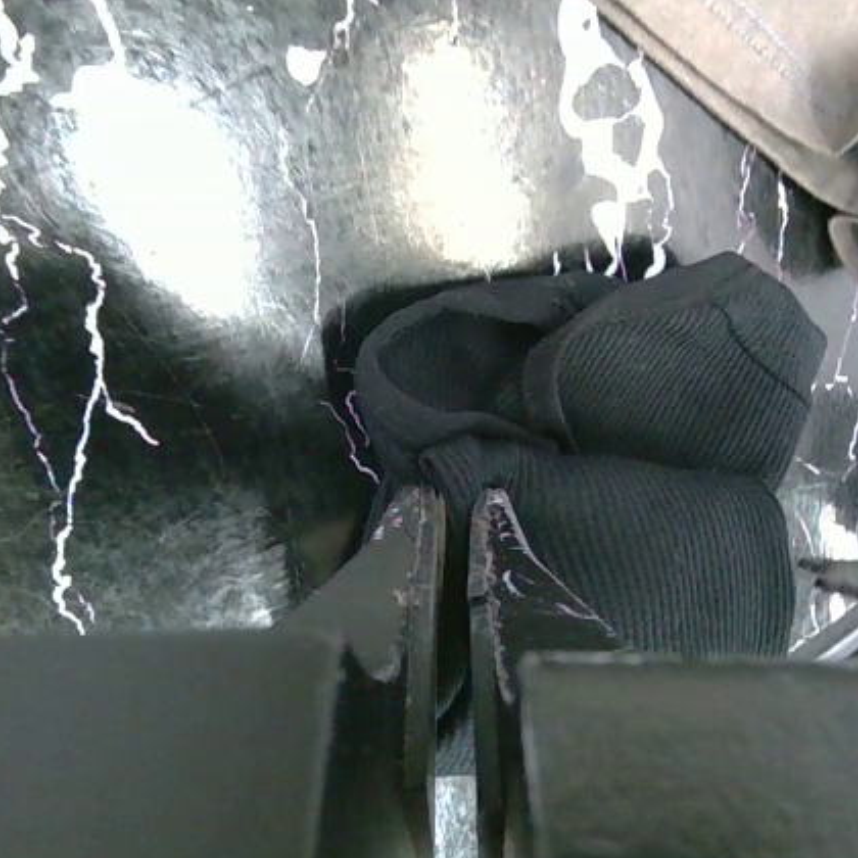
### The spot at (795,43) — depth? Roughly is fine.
174 millimetres

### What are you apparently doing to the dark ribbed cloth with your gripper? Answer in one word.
Grasping

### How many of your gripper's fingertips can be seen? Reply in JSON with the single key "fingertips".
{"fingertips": 2}

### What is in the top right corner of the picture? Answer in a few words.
Tan material with stitching

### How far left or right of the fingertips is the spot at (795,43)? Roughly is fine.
73 millimetres to the right

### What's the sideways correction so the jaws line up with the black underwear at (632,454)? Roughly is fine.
36 millimetres to the right

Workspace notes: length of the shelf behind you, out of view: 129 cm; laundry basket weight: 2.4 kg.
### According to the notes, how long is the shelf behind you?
The shelf behind me is 129 cm long.

